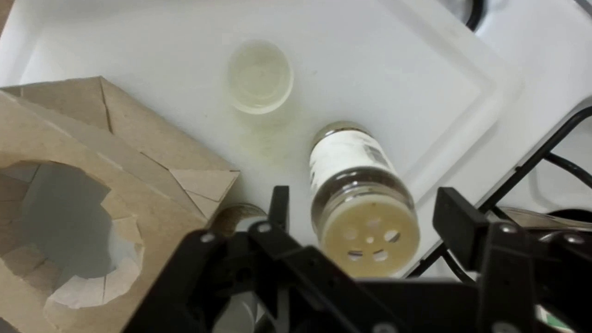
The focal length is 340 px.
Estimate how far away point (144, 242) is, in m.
0.168
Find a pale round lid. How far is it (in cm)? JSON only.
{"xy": [371, 231], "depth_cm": 13.0}
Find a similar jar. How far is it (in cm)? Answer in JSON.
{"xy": [362, 211], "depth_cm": 12.7}
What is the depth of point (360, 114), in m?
0.221
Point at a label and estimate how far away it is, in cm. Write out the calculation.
Position in the image: (348, 151)
Edges: (310, 167), (382, 149)
Size in pixels = √((382 − 310)² + (167 − 149)²) = 74 px
Real size ≈ 3.9 cm
Depth = focal length × real size ÷ size in pixels = 340 × 3.9 ÷ 74 = 17.9 cm
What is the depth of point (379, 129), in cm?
22.3
